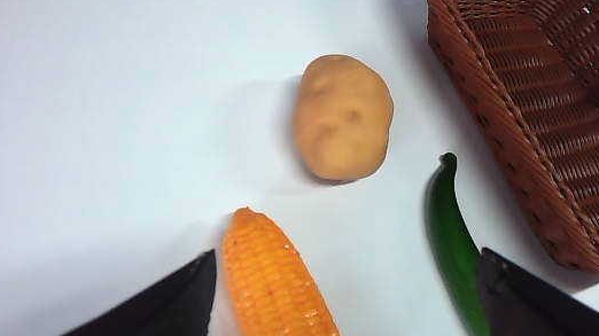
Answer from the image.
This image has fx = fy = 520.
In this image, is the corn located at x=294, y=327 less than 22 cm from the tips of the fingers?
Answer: Yes
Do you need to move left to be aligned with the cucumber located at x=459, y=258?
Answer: No
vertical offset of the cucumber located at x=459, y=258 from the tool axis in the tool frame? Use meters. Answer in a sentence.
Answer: The TCP, moving up or down in the gripper frame to center on the cucumber located at x=459, y=258, needs to go 0.101 m down.
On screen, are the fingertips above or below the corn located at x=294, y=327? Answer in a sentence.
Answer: The fingertips appear above the corn located at x=294, y=327 in the photo.
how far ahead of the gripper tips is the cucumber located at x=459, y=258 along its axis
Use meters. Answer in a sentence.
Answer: In the pointing direction, the distance still to close between the jaws and the cucumber located at x=459, y=258 is 0.173 m.
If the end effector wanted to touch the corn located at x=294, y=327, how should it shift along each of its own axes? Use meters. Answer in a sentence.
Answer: In the end effector's own frame, reaching the corn located at x=294, y=327 takes a move of 0.024 m left, 0.084 m down and 0.084 m forward.
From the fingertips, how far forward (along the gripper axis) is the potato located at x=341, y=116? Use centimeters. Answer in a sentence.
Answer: Measured along the approach axis, the fingertips are short of the potato located at x=341, y=116 by 18.2 cm.
